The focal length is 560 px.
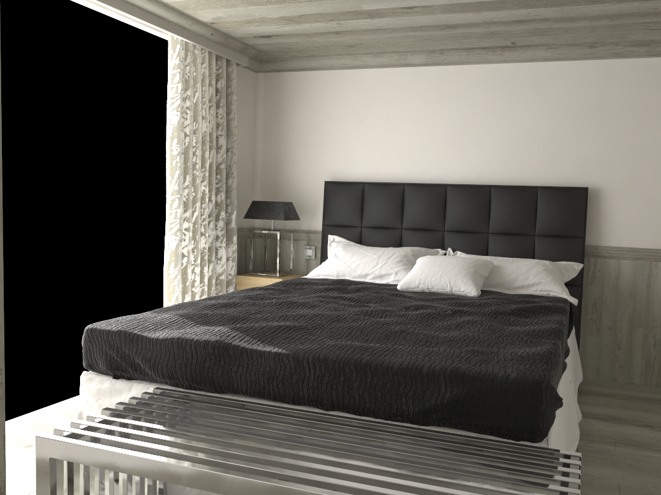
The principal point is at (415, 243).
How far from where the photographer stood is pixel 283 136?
5592 mm

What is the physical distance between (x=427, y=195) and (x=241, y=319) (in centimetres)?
245

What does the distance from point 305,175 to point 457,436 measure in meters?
3.90

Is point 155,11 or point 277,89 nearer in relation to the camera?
point 155,11

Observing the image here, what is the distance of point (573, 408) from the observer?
3.34 meters

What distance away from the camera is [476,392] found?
7.05ft

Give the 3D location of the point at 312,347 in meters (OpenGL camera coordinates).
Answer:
(-0.44, -0.45, -2.45)

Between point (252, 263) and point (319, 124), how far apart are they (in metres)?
1.58

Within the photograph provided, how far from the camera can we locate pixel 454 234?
4.99m

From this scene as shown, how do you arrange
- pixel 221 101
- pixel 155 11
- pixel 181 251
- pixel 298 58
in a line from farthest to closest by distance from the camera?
pixel 298 58
pixel 221 101
pixel 181 251
pixel 155 11

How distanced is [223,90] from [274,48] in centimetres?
60

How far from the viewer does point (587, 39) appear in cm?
448

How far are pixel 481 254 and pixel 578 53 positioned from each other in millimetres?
1857

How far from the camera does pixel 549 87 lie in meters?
4.82

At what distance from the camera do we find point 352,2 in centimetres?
385

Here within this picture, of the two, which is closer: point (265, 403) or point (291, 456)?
point (291, 456)

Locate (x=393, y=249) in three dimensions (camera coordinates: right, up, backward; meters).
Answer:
(-0.18, -0.06, -4.81)

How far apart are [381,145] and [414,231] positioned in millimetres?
887

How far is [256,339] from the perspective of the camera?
2.55 m

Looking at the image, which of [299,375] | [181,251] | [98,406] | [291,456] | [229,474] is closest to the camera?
[229,474]

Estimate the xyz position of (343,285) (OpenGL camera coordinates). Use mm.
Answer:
(-554, -331, -4379)

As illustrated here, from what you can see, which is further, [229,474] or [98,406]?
[98,406]

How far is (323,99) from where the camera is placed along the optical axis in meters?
5.44
